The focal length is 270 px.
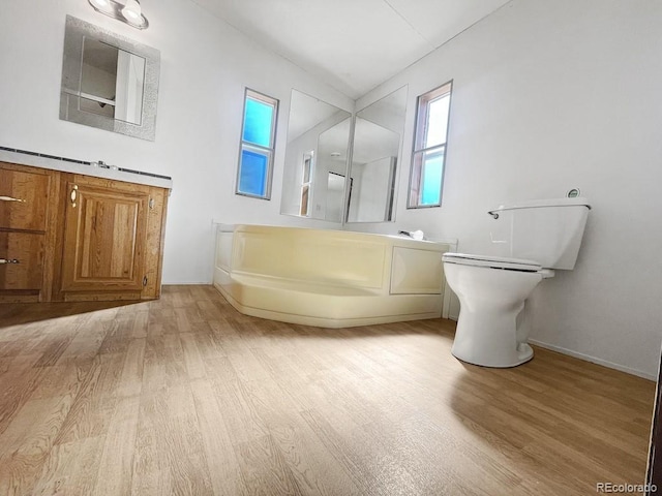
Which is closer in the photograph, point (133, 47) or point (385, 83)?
point (133, 47)

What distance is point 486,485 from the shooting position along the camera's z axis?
1.90 ft

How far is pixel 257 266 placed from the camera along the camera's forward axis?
192 centimetres

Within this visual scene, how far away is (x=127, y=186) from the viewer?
5.68ft

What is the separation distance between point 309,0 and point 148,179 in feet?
5.98

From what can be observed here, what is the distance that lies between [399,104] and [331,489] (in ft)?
9.87

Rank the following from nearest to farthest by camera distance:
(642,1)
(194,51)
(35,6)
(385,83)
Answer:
(642,1)
(35,6)
(194,51)
(385,83)

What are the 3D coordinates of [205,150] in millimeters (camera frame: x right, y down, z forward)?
(-1121, -872, 2438)

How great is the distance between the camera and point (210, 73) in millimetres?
2428

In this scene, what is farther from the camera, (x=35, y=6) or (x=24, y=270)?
(x=35, y=6)

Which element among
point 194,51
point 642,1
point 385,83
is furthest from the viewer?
point 385,83

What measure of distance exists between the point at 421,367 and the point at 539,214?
1036 millimetres

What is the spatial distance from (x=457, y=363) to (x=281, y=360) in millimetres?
790

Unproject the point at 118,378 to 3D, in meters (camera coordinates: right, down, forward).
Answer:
(-0.67, 0.41, 0.87)

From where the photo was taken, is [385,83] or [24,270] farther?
[385,83]

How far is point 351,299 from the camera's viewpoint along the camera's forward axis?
64.4 inches

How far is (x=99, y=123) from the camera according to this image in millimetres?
2014

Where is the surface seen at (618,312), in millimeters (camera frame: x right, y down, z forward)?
(1389, 313, 1322)

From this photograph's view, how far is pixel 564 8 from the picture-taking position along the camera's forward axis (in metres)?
1.60

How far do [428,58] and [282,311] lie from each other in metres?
2.52

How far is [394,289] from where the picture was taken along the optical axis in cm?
185

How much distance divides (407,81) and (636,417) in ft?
9.27

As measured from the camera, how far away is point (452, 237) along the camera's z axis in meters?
2.12
